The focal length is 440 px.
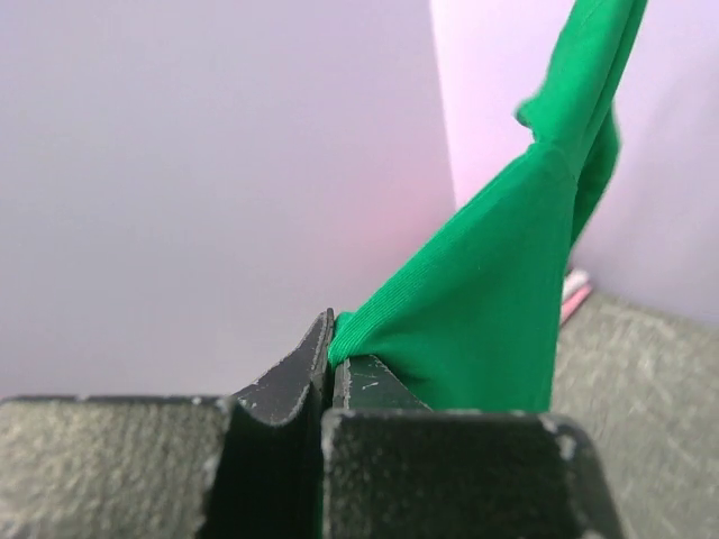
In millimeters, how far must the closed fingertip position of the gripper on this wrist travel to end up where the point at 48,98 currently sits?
580

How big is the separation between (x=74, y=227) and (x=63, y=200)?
0.125 ft

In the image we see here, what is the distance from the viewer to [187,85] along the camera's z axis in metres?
0.624

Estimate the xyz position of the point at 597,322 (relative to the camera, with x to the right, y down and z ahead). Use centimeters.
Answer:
(43.9, 9.3, 80.2)

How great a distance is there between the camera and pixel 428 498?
1.14 inches

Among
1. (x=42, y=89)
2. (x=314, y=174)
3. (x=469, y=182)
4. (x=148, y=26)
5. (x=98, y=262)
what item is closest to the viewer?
(x=42, y=89)

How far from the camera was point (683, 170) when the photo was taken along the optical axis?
2.222 feet

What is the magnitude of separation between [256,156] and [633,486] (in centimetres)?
72.2

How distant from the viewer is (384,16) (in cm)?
79.9

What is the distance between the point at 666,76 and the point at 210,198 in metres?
0.707

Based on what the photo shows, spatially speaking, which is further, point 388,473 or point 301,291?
point 301,291

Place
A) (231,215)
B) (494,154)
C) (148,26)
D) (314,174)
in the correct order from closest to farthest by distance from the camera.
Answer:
(148,26)
(231,215)
(314,174)
(494,154)

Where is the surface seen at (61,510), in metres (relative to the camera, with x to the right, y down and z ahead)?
(-0.020, 0.016, 0.029)

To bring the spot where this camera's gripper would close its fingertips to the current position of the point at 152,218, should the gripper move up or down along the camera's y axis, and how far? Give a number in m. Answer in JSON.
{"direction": "up", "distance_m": 0.098}

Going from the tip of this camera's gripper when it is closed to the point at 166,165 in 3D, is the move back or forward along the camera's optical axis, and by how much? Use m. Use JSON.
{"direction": "forward", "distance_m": 0.490}

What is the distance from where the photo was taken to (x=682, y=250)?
737 millimetres

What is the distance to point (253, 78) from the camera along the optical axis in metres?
0.682

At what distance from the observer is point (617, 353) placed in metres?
0.738

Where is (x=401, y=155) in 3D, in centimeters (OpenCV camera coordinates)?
(9.2, -24.7, 93.1)

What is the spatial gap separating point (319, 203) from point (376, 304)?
729 millimetres

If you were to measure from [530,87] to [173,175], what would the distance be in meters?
0.637

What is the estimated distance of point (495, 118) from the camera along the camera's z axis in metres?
0.883

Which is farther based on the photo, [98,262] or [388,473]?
[98,262]

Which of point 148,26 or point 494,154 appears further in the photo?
point 494,154

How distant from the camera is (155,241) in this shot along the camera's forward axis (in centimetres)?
66.2

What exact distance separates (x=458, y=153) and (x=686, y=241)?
477 millimetres

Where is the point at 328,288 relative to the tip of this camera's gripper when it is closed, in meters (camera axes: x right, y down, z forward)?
(-0.054, 0.015, 0.758)
